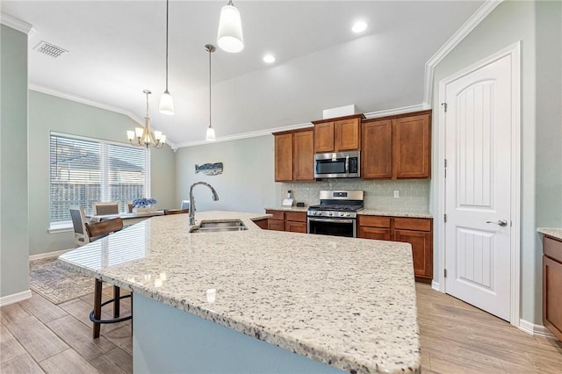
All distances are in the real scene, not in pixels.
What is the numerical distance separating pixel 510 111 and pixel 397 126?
53.3 inches

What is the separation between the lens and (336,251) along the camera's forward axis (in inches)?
47.1

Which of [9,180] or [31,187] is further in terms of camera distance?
[31,187]

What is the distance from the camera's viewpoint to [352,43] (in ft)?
9.71

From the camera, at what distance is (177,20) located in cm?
266

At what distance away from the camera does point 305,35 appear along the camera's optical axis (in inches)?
112

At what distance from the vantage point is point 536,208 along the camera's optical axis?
6.44 ft

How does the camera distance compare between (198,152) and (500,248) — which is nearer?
(500,248)

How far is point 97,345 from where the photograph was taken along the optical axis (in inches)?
74.0

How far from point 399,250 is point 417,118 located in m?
2.73

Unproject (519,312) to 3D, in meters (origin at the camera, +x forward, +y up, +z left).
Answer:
(2.06, -1.09, -2.06)

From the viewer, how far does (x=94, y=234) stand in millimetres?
1984

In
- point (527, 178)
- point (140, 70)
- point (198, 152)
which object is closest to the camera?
point (527, 178)

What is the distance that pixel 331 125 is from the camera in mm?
3885

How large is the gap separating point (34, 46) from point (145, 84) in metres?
1.36

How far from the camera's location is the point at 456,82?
2.64 meters

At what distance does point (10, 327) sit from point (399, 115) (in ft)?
15.9

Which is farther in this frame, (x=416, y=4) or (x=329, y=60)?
(x=329, y=60)

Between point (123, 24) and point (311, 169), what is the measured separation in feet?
10.4

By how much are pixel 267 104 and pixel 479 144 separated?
3.15 metres

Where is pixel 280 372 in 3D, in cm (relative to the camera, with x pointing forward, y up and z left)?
(61, -48, 0)

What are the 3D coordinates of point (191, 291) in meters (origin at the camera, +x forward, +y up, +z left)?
(0.73, -0.32, 0.27)

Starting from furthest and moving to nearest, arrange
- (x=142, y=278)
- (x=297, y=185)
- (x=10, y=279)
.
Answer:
1. (x=297, y=185)
2. (x=10, y=279)
3. (x=142, y=278)
